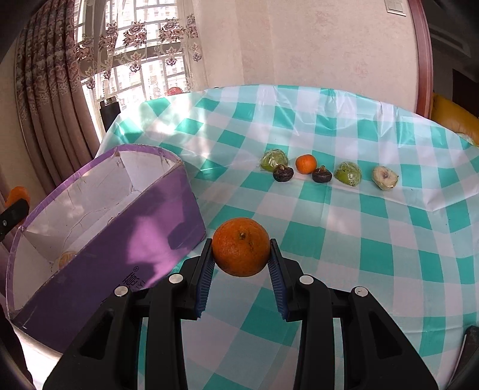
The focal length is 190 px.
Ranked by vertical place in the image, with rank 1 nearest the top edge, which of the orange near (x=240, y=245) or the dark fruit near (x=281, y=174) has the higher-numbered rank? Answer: the orange
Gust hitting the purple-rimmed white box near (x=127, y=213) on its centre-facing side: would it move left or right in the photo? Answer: left
